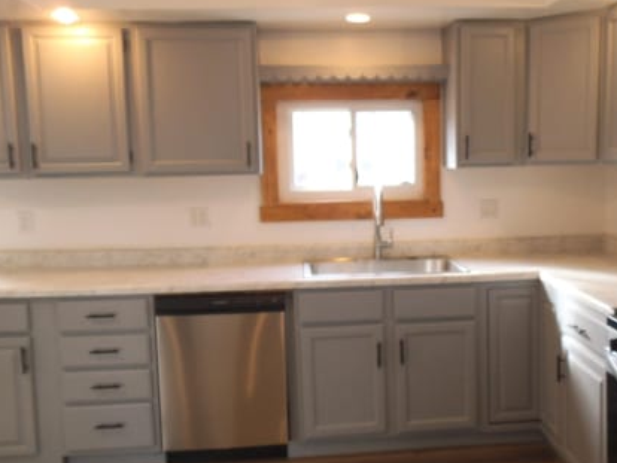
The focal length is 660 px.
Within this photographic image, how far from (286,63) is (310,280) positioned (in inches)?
49.2

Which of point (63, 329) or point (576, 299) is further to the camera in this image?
point (63, 329)

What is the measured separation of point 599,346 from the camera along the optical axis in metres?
2.48

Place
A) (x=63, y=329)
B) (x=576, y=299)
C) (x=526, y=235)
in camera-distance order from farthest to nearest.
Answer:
(x=526, y=235)
(x=63, y=329)
(x=576, y=299)

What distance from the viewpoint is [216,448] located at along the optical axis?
10.6 feet

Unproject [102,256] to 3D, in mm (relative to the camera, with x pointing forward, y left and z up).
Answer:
(3696, 1100, -136)

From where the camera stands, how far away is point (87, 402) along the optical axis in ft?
10.5

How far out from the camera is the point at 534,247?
3704 millimetres

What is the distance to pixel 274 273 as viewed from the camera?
3319mm

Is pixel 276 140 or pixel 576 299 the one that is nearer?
pixel 576 299

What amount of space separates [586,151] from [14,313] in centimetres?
282

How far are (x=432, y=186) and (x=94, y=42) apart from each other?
6.20 feet

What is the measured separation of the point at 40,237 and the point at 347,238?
1650 mm

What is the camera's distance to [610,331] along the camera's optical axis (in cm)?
232

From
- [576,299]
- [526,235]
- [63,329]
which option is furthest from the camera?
[526,235]

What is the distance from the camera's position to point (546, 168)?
3692 mm

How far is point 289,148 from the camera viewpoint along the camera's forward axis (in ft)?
12.2

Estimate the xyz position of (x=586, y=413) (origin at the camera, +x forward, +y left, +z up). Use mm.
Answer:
(2653, -1153, -756)

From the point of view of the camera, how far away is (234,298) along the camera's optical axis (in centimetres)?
313

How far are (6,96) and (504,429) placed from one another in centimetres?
290

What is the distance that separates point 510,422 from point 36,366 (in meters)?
2.26

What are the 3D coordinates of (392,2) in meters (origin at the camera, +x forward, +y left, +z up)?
(3.06, -0.39, 1.07)
